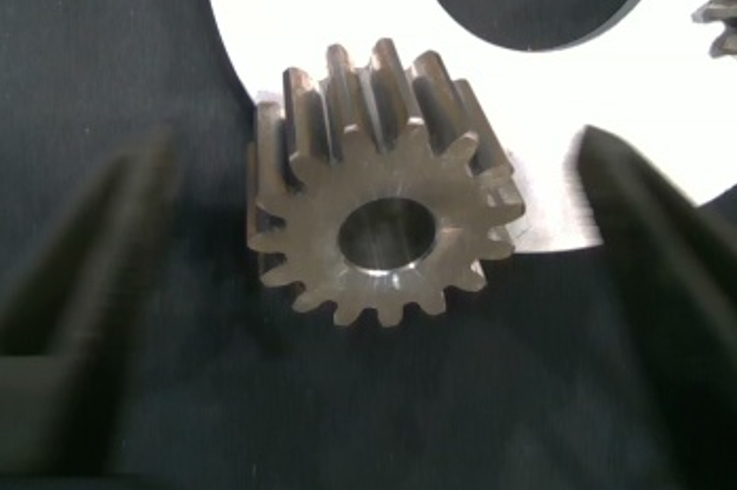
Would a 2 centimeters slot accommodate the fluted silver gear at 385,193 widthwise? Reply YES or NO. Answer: NO
